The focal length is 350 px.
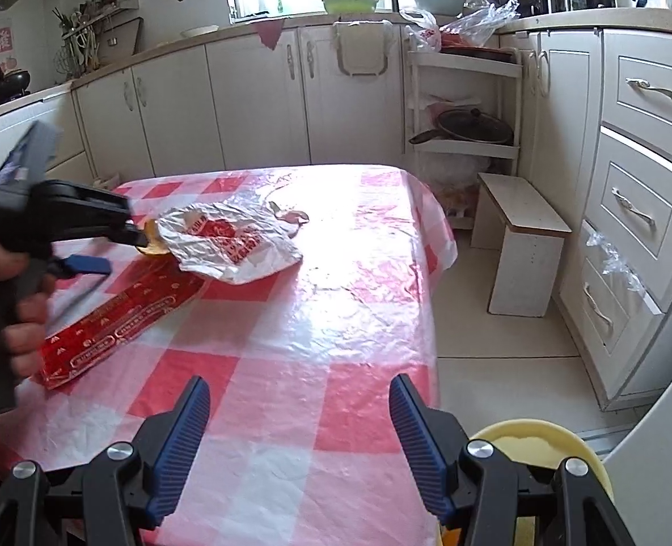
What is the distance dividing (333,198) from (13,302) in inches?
13.20

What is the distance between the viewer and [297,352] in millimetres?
202

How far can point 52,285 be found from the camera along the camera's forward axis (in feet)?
0.597

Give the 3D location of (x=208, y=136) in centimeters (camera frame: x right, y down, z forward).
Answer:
(-51.5, -58.0, 130.8)

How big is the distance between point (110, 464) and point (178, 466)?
2.0 centimetres

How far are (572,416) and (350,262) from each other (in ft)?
2.131

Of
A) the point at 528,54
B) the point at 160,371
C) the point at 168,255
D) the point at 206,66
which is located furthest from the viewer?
the point at 206,66

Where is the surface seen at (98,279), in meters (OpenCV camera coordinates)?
(-0.234, 0.003, 0.287)

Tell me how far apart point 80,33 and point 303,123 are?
5.142 ft

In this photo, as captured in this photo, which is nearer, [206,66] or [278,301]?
[278,301]

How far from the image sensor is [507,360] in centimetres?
72.1

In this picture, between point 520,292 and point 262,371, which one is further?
point 520,292

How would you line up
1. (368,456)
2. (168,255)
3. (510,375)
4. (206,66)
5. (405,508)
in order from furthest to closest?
(206,66) → (510,375) → (168,255) → (368,456) → (405,508)

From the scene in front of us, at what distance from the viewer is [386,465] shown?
13.5 centimetres

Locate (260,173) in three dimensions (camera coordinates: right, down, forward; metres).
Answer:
(-0.110, -0.151, 0.500)

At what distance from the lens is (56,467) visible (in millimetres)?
121

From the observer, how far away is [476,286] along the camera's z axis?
0.953m

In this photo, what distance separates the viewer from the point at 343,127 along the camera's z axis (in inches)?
48.90

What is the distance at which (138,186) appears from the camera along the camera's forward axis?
518 millimetres

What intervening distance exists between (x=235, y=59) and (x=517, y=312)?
1.289 meters

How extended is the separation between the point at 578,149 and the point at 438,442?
855 mm

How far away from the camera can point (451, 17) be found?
36.96 inches

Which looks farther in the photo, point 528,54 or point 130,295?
point 528,54
